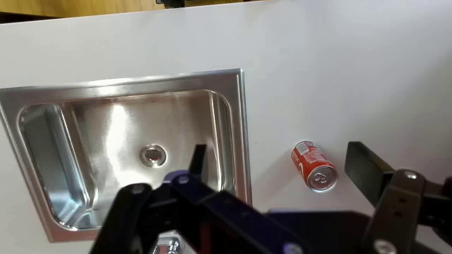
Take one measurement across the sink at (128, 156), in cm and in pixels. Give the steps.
Physical size ~ 48.2 cm
Edge pixels: (19, 166), (248, 147)
Size in the image = sqrt((248 - 19)**2 + (166 - 147)**2) = 230 px
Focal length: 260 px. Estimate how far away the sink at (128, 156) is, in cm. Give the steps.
Depth = focal length * physical size / size in the image = 260 * 48.2 / 230 = 54.5 cm
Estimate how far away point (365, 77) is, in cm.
48.7
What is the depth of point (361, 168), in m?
0.143
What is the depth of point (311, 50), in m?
0.470
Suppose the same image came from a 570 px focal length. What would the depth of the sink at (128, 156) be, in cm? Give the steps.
Depth = focal length * physical size / size in the image = 570 * 48.2 / 230 = 119.5 cm
